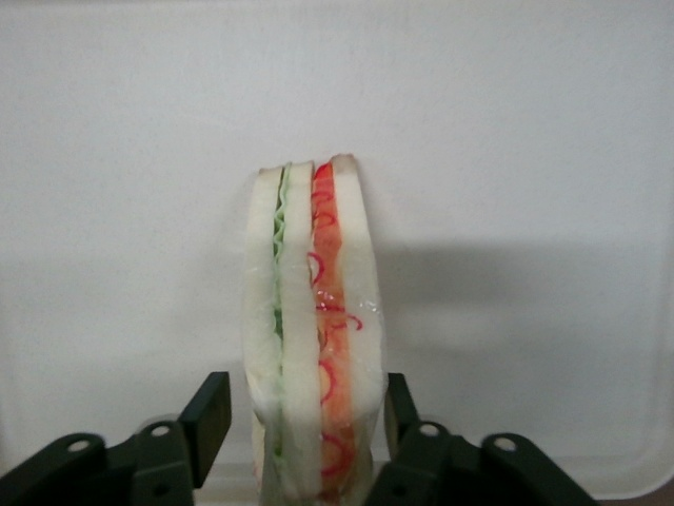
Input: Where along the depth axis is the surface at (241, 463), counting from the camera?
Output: 228 mm.
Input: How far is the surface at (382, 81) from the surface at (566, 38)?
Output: Straight line: 86 mm.
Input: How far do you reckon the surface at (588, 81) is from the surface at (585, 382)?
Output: It comes to 152 mm.
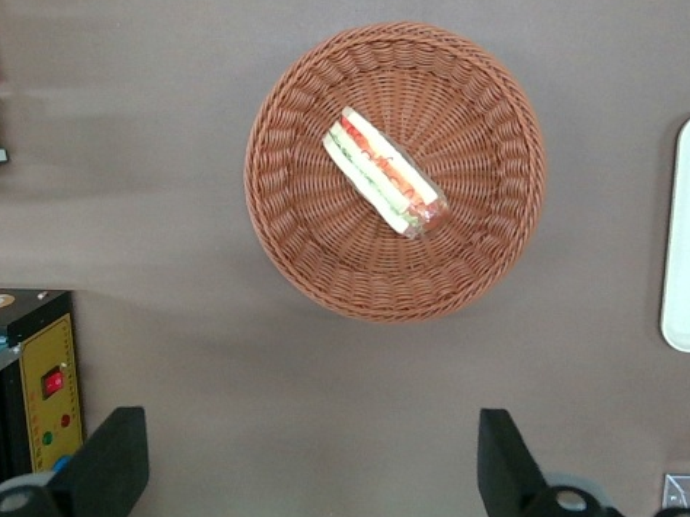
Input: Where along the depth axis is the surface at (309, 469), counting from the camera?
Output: 692 mm.
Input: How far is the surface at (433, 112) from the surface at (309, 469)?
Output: Straight line: 442 mm.
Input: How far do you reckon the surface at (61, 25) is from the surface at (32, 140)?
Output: It comes to 127 mm.
